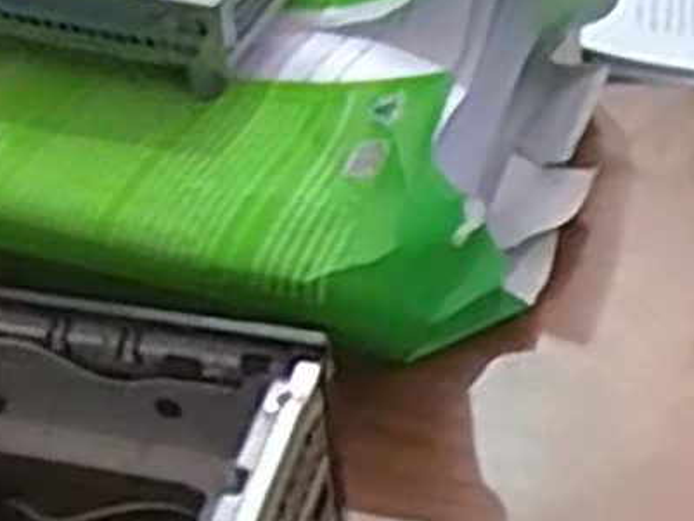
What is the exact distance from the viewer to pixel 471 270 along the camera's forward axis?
45.6 centimetres

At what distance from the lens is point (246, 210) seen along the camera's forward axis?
49.8 cm

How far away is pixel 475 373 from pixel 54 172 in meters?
0.179

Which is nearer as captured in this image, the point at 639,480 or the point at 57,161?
the point at 639,480

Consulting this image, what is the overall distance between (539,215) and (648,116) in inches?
3.73

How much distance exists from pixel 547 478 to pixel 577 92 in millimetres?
217

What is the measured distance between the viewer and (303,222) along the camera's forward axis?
49.1 centimetres

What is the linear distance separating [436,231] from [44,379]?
0.443 ft

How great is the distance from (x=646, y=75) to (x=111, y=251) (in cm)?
27.1

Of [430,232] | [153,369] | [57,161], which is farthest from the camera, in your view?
[57,161]

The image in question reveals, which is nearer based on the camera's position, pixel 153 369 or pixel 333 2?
pixel 153 369

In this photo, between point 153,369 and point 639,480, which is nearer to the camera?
point 153,369

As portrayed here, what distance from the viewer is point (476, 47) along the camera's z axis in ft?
1.849

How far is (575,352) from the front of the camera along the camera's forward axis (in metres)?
0.513

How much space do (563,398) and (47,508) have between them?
179 millimetres

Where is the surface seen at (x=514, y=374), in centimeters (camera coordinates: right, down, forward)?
(6.2, 4.2, 50.4)

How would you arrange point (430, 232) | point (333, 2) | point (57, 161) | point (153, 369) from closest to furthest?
point (153, 369), point (430, 232), point (57, 161), point (333, 2)

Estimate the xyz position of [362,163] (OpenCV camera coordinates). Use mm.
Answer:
(6, -36, 502)

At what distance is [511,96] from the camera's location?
605 mm

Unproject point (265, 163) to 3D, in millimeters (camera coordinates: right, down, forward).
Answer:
(-30, -36, 516)

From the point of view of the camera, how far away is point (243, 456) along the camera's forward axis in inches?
14.33

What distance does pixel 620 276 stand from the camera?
539 mm

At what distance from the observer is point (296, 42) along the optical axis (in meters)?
0.579
